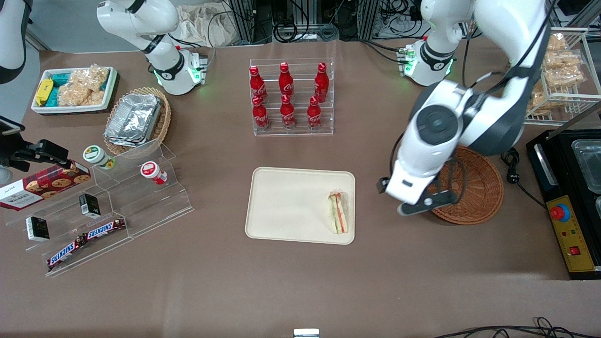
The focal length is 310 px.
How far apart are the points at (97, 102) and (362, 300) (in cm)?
125.6
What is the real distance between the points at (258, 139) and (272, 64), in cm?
35.3
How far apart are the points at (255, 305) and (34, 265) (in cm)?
77.7
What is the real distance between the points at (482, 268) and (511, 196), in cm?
27.9
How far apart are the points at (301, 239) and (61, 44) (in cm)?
271.3
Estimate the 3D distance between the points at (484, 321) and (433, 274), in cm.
18.7
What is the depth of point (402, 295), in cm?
96.6
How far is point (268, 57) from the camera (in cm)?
131.9
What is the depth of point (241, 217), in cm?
108.2
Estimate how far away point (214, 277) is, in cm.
101.1
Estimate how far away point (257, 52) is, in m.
1.353
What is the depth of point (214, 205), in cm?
110.4
